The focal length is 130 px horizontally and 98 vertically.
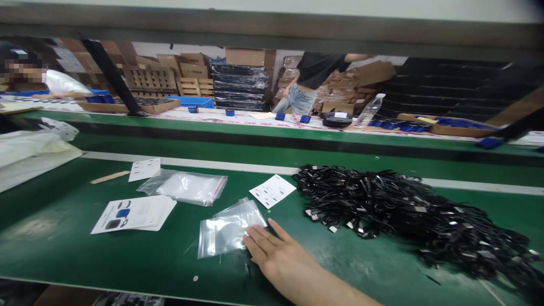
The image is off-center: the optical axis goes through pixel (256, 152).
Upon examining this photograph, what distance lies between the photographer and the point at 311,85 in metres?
1.078

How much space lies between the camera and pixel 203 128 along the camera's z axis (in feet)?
2.169

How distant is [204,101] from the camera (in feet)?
4.665

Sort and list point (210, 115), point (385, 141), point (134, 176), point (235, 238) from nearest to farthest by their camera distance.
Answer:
point (235, 238), point (134, 176), point (385, 141), point (210, 115)

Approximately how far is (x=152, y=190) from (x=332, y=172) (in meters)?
0.475

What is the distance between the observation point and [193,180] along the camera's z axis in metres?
0.347

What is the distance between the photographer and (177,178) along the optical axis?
0.352m

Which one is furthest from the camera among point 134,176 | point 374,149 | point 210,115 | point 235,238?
point 210,115

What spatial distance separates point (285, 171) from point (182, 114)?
2.731 feet

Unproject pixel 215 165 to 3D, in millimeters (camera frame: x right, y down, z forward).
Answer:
(-129, 54, 420)

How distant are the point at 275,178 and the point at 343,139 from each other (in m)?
0.495

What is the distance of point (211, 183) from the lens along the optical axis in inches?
13.57

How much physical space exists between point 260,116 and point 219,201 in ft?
2.480

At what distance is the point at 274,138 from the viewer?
60.5cm

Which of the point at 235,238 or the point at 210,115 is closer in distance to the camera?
the point at 235,238

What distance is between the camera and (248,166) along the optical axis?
424 millimetres

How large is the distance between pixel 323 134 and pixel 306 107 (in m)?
0.904

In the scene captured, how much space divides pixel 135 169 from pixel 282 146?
20.20 inches

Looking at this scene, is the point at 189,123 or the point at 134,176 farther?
the point at 189,123

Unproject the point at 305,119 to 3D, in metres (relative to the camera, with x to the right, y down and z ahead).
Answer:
(0.297, -0.276, 0.820)

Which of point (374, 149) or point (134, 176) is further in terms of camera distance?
point (374, 149)

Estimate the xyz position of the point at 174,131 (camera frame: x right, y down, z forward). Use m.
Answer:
(-0.385, -0.129, 0.617)

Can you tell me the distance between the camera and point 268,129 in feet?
2.333
